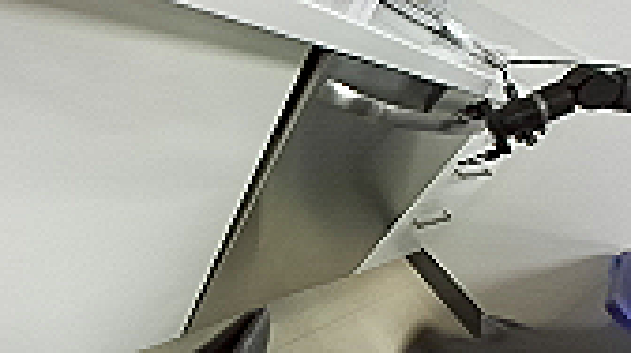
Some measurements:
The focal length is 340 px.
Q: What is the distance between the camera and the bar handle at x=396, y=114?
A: Maybe 547 mm.
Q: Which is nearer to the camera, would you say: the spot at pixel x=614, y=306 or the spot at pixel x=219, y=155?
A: It looks like the spot at pixel x=219, y=155 is nearer.
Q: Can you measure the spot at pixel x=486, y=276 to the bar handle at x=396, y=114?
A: Roughly 1105 mm.
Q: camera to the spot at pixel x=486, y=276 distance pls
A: Around 1362 mm.
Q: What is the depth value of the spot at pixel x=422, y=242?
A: 1470 mm, roughly.
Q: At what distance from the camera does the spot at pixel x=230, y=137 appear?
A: Its depth is about 462 mm.
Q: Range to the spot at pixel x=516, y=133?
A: 670 mm or so.
